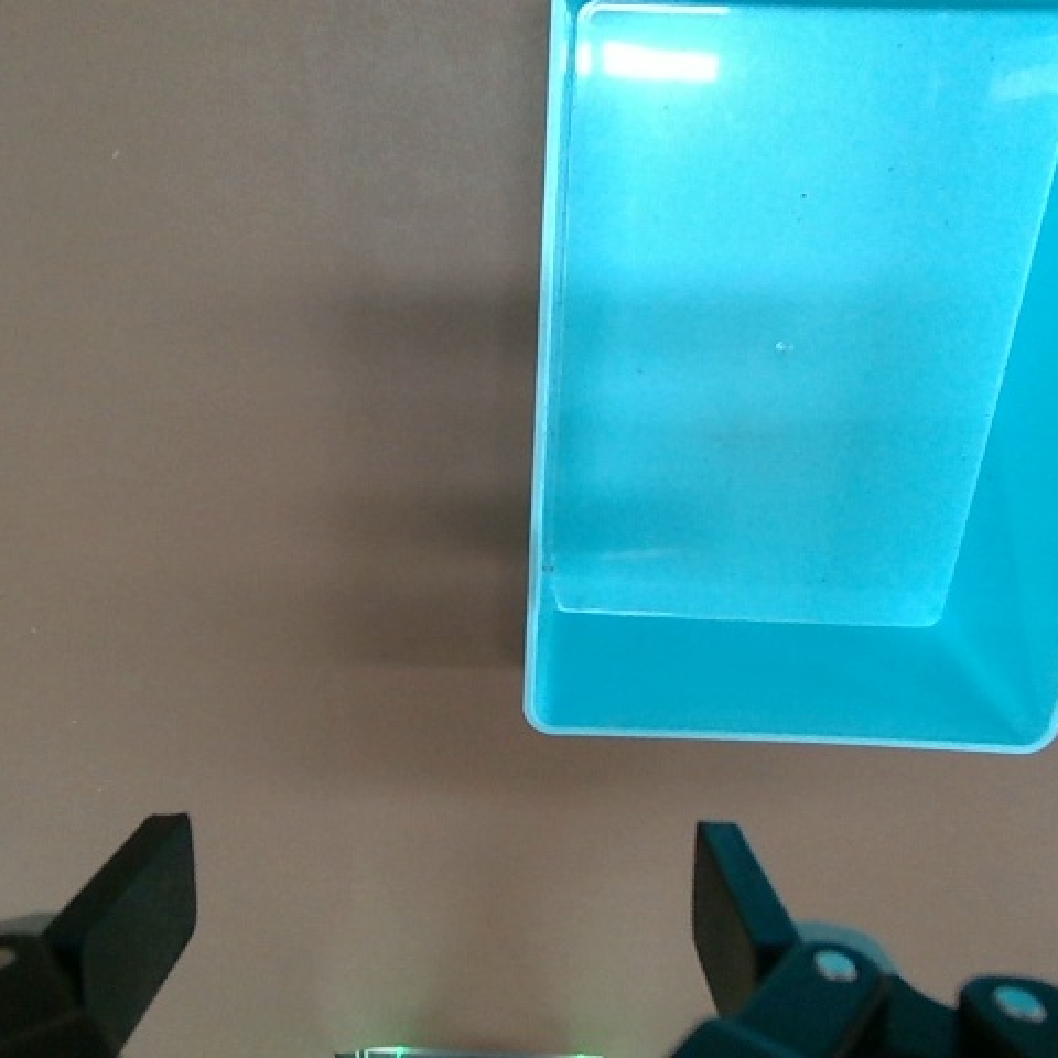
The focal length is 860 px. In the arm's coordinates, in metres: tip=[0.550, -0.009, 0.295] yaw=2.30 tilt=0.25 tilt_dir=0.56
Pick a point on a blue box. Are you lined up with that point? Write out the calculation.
Blue box: pixel (871, 254)
Where the gripper would land: (505, 445)
Gap right in the picture ≈ 0.173 m
Gap up in the picture ≈ 0.095 m
Picture right, in the arm's axes = (cos(yaw), sin(yaw)) = (cos(2.30), sin(2.30)) = (-0.666, 0.746)
Picture up, in the arm's axes = (-sin(yaw), cos(yaw)) = (-0.746, -0.666)
Move = gap right * picture right + gap up * picture up = 0.173 * (-0.666, 0.746) + 0.095 * (-0.746, -0.666) = (-0.186, 0.066) m
Target = tip + move = (0.550, -0.009) + (-0.186, 0.066) = (0.364, 0.057) m
Distance to move = sqrt((-0.186)^2 + 0.066^2) = 0.197 m
Lined up (within 0.02 m)? 0.197 >= 0.02, so no
